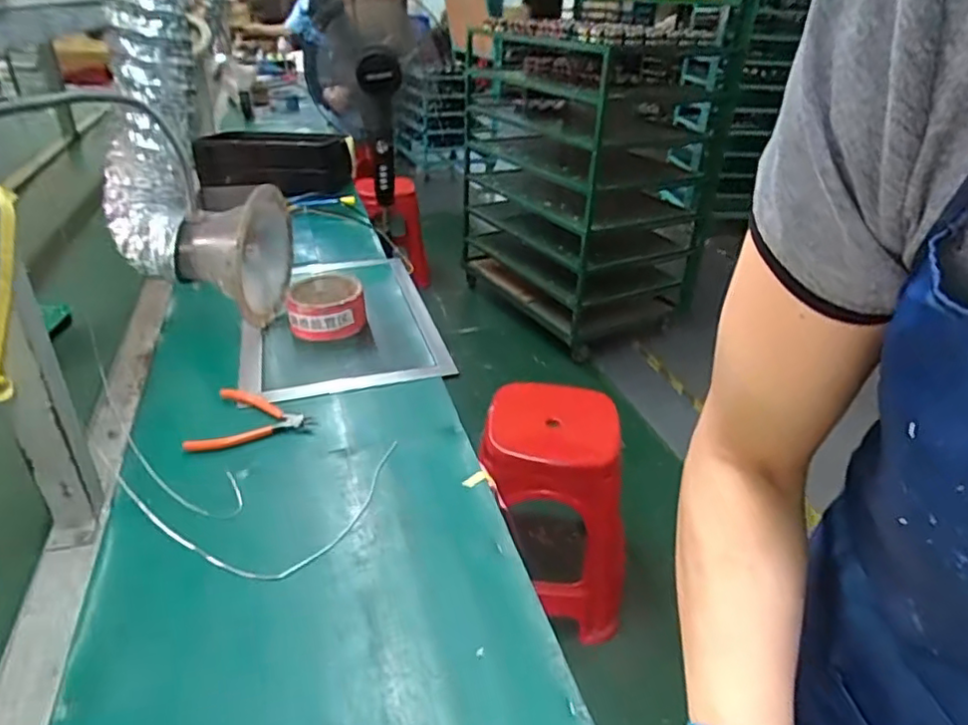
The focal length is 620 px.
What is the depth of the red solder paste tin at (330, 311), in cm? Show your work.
Edge pixels: (285, 307), (365, 307)
True size across the line of sight ≈ 13.1 cm
Apparent size = 365 − 285 = 80 px
Depth = focal length × true size ÷ apparent size = 620 × 13.1 ÷ 80 = 101.5 cm
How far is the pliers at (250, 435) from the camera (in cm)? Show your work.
Edge pixels: (183, 450), (309, 417)
True size across the line of sight ≈ 16.1 cm
Apparent size = √((309 − 183)² + (450 − 417)²) = 130 px
Depth = focal length × true size ÷ apparent size = 620 × 16.1 ÷ 130 = 76.8 cm
